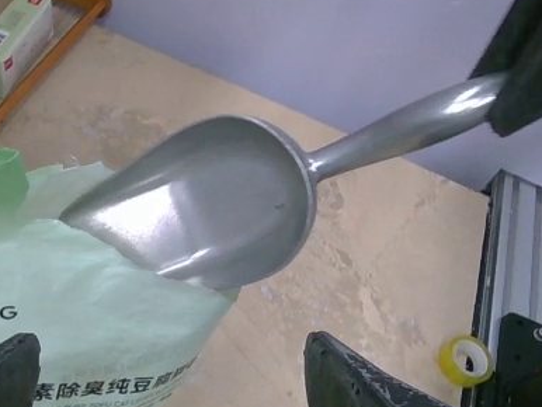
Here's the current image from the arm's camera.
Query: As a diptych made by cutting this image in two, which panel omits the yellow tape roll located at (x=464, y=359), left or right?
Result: Left
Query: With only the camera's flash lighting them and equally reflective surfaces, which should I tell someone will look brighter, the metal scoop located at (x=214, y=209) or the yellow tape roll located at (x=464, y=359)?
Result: The metal scoop
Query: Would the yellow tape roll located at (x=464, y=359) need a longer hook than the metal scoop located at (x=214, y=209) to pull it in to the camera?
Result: Yes
